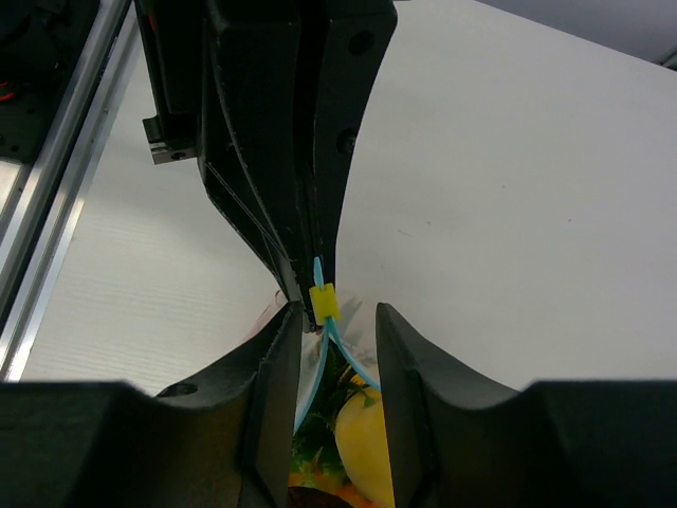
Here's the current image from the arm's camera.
Question: Quick one: depth of the surface at [110, 286]? Roughly is fine.
Answer: 38 centimetres

Question: Find the distance between the surface at [215, 291] and the camera. Roughly is fine.
Answer: 40 centimetres

Question: quick check: the surface at [392, 180] or the surface at [332, 110] closer to cam?
Answer: the surface at [332, 110]

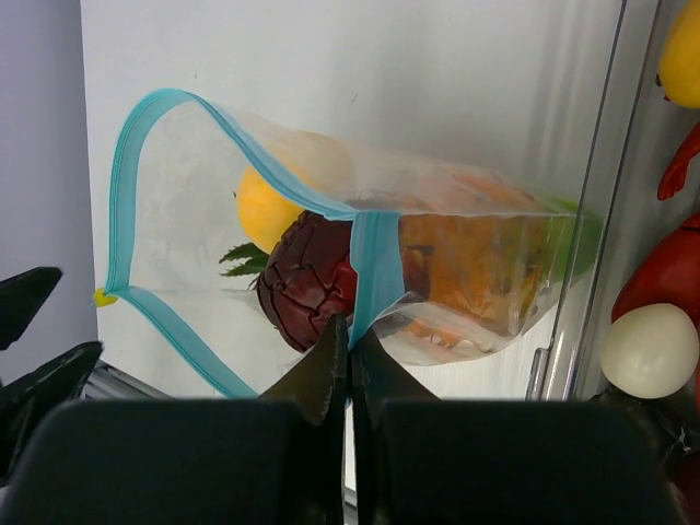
Question: Quick one: depth of the surface at [44, 111]? Roughly is fine.
Answer: 62 centimetres

Question: Find the distance between the surface at [100, 396] and the camera. Roughly is fine.
Answer: 71 centimetres

Question: quick check: the surface at [539, 63] or the surface at [345, 244] closer to cam?
Answer: the surface at [345, 244]

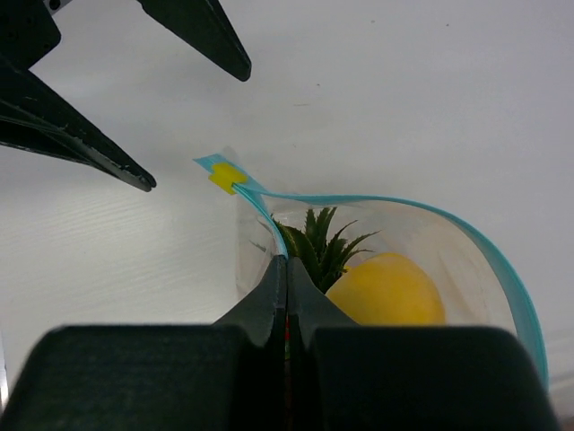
Question: Quick one: depth of the surface at [432, 40]? Roughly is fine.
Answer: 41 centimetres

Question: Find the distance between the surface at [53, 283] and the camera. Roughly is fine.
Answer: 32 centimetres

